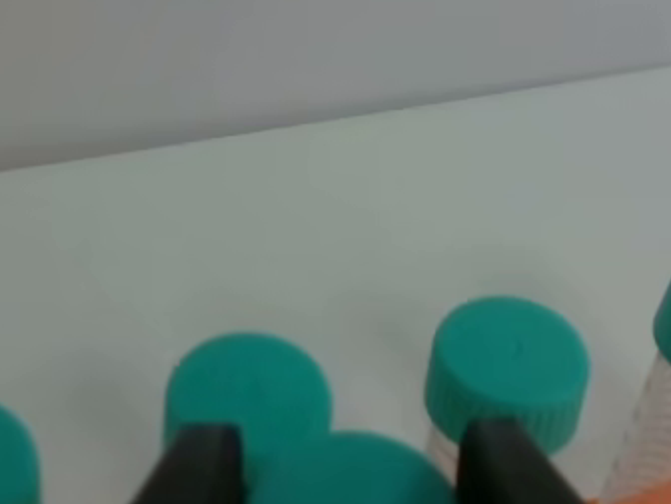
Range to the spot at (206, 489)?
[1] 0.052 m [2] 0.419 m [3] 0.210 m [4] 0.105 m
4
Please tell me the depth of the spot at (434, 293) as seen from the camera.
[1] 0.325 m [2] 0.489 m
1
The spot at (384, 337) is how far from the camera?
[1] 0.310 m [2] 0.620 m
1
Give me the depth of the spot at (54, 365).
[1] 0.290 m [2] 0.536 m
1
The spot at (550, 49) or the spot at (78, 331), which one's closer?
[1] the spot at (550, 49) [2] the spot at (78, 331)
2
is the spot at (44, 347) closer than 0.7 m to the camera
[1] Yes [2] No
1
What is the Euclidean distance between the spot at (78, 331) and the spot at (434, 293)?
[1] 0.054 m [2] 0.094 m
2
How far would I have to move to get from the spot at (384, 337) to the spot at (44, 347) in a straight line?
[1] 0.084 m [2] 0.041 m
1
